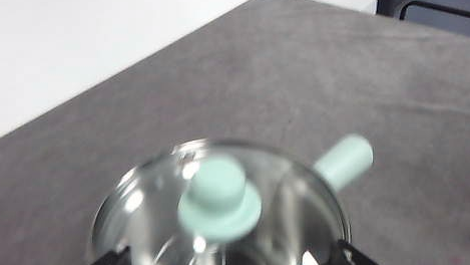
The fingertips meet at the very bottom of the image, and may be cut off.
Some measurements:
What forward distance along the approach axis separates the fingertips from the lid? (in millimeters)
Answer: 120
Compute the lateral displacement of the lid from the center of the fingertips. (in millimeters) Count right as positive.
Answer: -2
